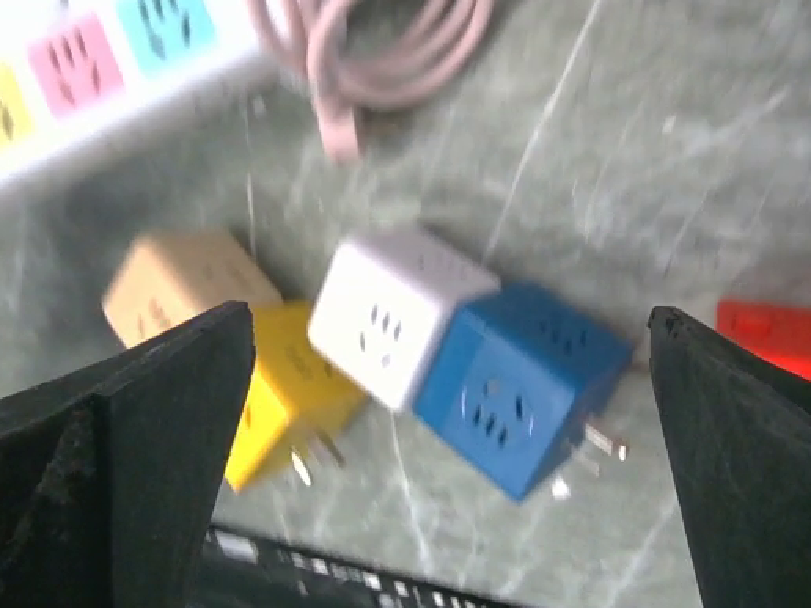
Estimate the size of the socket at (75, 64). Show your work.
Real span ~ 3.0 cm
Endpoints: (60, 32), (92, 102)
Span in pixels = sqrt((92 - 60)**2 + (102 - 32)**2) = 77 px
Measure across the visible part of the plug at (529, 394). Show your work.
Real span ~ 8.8 cm
Endpoints: (443, 339), (624, 455)
Span in pixels = sqrt((624 - 443)**2 + (455 - 339)**2) = 215 px
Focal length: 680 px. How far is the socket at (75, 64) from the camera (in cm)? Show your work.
Distance from the camera = focal length * real span / span in pixels = 680 * 3.0 / 77 = 26.5 cm
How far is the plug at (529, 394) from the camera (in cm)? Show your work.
Distance from the camera = focal length * real span / span in pixels = 680 * 8.8 / 215 = 27.8 cm
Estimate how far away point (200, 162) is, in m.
0.368
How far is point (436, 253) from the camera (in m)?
0.306
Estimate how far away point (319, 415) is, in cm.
31.4
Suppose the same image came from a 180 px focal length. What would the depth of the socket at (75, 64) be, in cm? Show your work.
Distance from the camera = focal length * real span / span in pixels = 180 * 3.0 / 77 = 7.0 cm
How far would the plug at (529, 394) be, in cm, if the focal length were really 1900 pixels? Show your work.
Distance from the camera = focal length * real span / span in pixels = 1900 * 8.8 / 215 = 77.8 cm
